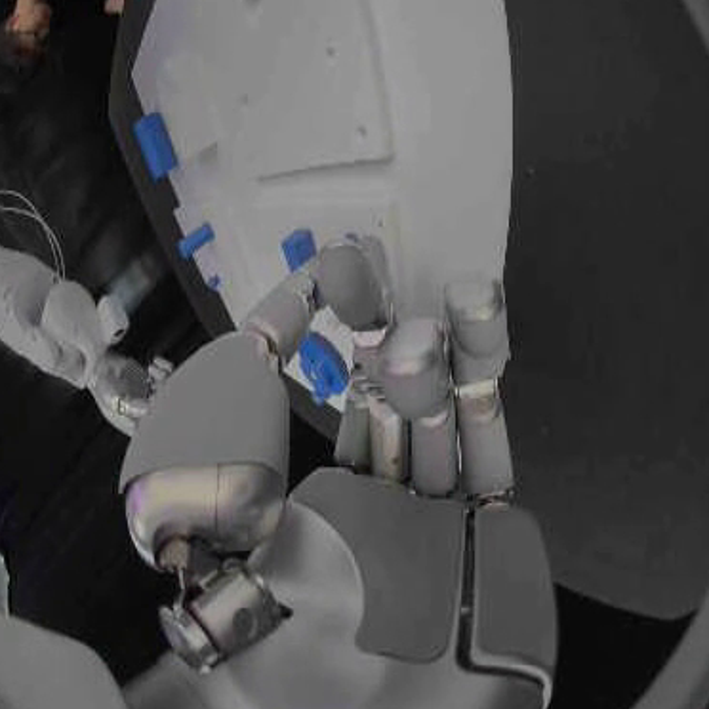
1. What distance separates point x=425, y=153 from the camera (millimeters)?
95 millimetres.
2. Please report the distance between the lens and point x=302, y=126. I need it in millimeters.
108 millimetres.
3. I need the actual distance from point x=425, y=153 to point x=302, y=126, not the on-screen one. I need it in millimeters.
63 millimetres.
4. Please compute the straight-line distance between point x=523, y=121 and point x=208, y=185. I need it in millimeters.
256 millimetres.
